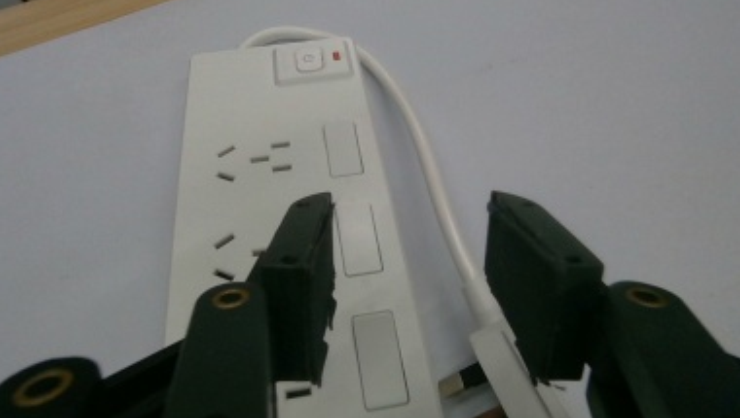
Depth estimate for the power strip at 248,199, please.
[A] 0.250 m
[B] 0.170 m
B
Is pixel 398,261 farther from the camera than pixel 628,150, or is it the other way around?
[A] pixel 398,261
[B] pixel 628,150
B
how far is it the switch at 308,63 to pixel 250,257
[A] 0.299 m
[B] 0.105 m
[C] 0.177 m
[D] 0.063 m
B
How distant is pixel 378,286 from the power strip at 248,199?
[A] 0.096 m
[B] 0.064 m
B
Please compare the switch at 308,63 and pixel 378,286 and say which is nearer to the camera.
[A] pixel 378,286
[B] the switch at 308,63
A
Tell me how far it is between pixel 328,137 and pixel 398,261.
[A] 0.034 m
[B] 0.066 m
B
